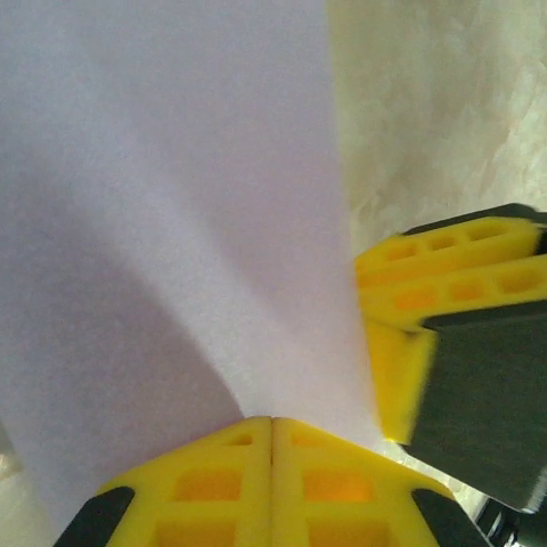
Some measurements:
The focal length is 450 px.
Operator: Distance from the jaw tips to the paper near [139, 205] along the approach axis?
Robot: 31mm.
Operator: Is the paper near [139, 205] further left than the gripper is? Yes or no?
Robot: Yes.
